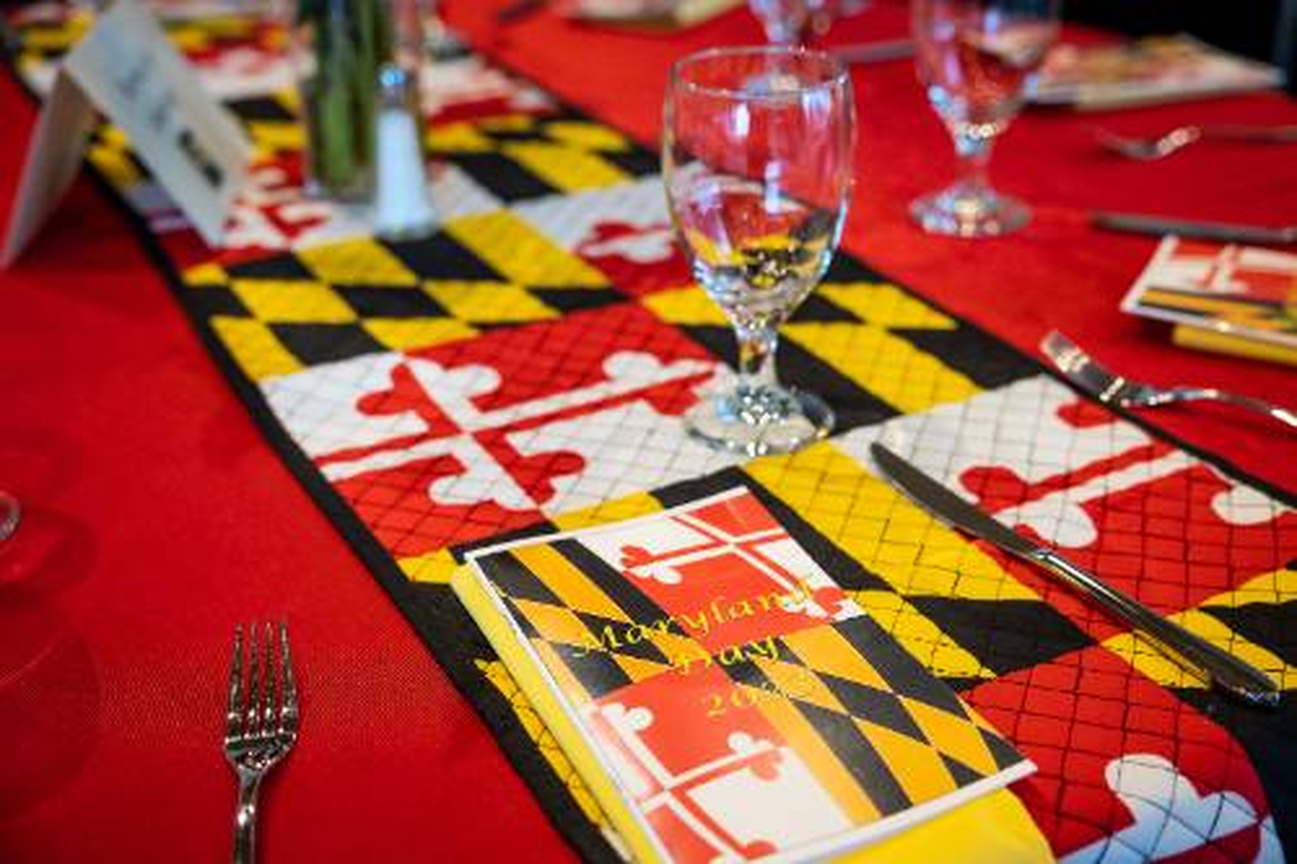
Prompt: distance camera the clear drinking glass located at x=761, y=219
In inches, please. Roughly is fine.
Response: Somewhere near 36 in.

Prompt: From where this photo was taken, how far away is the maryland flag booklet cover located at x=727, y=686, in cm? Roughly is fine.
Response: Close to 76 cm.

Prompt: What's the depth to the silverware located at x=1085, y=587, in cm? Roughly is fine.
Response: Somewhere near 81 cm.

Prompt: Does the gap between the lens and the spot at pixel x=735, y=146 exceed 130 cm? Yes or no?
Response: no

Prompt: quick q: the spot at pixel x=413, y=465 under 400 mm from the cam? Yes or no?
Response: no

